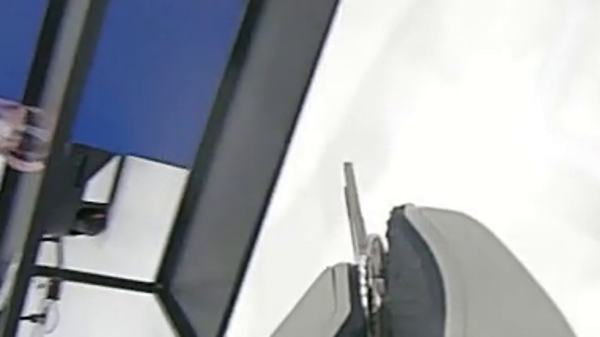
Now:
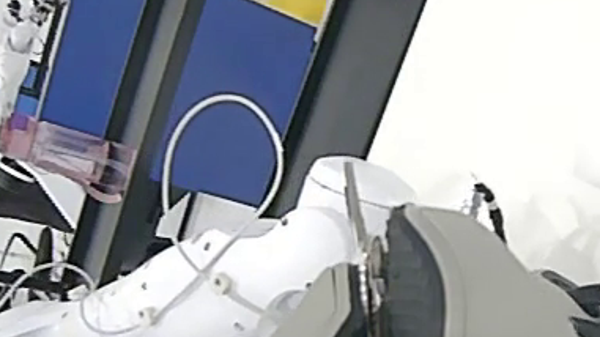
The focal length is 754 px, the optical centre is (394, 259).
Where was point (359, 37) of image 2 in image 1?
out of view
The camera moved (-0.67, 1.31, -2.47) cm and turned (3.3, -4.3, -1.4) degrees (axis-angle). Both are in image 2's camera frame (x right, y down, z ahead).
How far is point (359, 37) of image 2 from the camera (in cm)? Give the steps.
In image 1: out of view, so can't triangulate
Depth by eye ≈ 136.3 cm
